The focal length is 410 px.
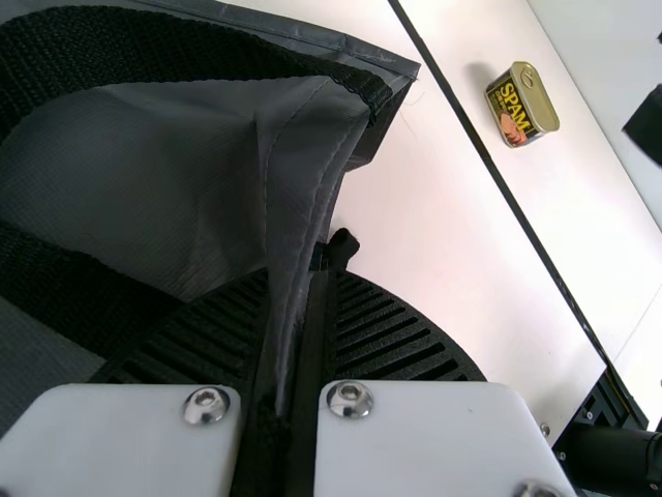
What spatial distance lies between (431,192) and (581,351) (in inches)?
10.64

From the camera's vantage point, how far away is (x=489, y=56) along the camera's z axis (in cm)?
52.3

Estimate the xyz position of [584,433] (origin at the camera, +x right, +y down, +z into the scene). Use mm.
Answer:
(267, 200, 419)

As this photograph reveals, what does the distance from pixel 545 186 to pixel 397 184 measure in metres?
0.245

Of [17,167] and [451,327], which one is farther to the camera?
[451,327]

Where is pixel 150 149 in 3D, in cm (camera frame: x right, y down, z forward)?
(-10.5, -5.4, 23.4)

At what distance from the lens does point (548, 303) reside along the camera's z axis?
458mm

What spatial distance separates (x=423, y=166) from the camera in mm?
411

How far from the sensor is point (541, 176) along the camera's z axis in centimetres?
51.3

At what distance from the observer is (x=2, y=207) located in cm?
19.9

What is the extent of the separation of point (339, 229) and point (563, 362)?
31.4cm

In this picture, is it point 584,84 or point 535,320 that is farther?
point 584,84

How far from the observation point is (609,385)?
48.4cm

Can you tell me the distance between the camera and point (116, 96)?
228 millimetres

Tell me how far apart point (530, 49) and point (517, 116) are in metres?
0.187

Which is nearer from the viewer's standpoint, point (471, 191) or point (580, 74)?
point (471, 191)

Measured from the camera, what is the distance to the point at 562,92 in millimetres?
595
